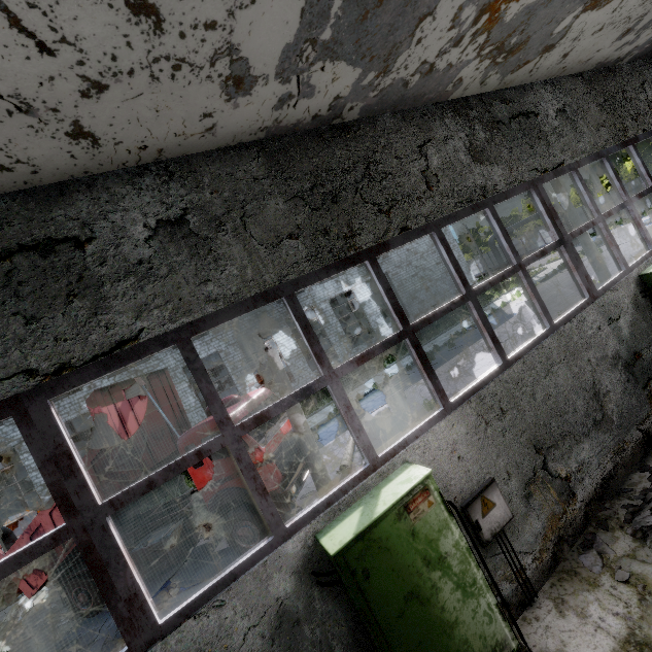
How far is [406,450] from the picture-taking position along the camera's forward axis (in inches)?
160

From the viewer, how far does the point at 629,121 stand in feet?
25.5

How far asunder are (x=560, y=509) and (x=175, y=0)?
7083 mm

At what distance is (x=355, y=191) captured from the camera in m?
4.57

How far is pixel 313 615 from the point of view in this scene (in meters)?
3.35

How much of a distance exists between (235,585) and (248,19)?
5.02m

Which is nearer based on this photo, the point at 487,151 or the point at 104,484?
the point at 487,151

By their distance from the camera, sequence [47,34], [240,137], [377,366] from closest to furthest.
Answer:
1. [47,34]
2. [240,137]
3. [377,366]

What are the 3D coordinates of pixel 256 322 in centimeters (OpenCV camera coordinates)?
(-577, -26, 2762)

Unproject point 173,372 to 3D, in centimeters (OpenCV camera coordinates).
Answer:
(-1140, 347, 2467)

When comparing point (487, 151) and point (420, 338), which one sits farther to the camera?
point (420, 338)

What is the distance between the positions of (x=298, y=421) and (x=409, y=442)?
5.47 metres

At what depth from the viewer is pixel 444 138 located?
5.41m

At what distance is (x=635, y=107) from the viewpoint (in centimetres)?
800

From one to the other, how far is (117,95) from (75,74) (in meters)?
0.33

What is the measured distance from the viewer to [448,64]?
15.2 feet

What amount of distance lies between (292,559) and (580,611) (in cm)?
357

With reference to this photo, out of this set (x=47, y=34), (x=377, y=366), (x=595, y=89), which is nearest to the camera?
(x=47, y=34)

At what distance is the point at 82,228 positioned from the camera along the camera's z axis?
10.8ft

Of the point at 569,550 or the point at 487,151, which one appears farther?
the point at 487,151

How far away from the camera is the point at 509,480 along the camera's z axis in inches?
179

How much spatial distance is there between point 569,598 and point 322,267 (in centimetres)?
517

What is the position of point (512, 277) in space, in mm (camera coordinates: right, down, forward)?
(19800, -5132, 34997)
